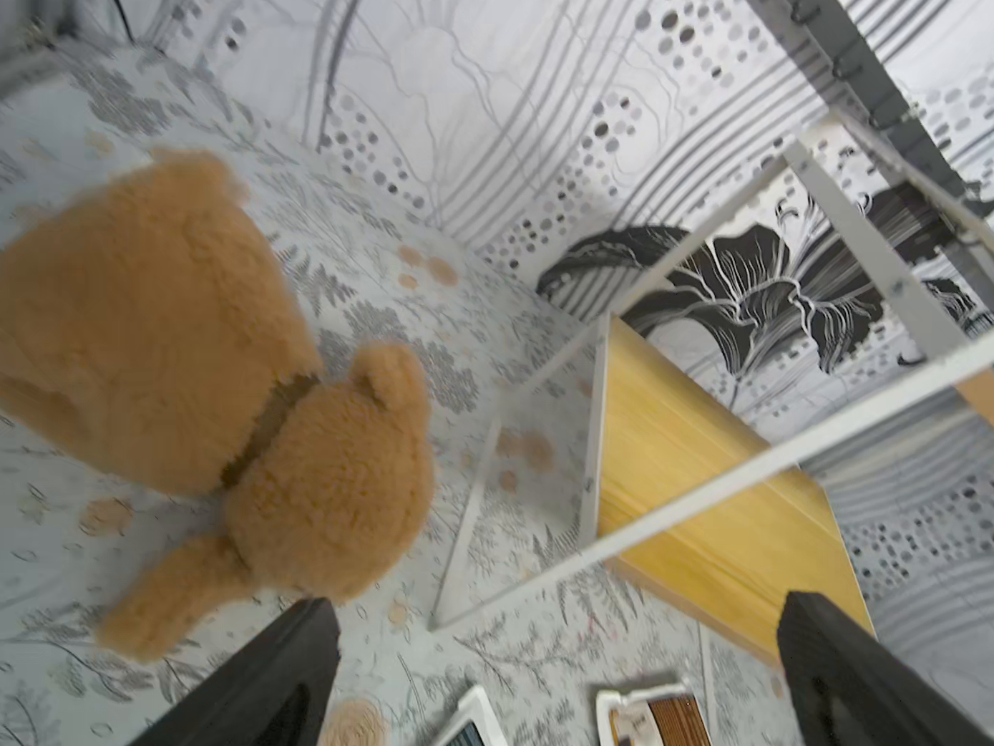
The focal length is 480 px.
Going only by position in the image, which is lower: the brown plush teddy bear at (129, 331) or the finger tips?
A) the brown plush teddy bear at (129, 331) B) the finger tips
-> B) the finger tips
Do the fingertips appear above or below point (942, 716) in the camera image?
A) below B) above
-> B) above
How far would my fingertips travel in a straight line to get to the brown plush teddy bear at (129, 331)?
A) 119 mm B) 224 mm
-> B) 224 mm
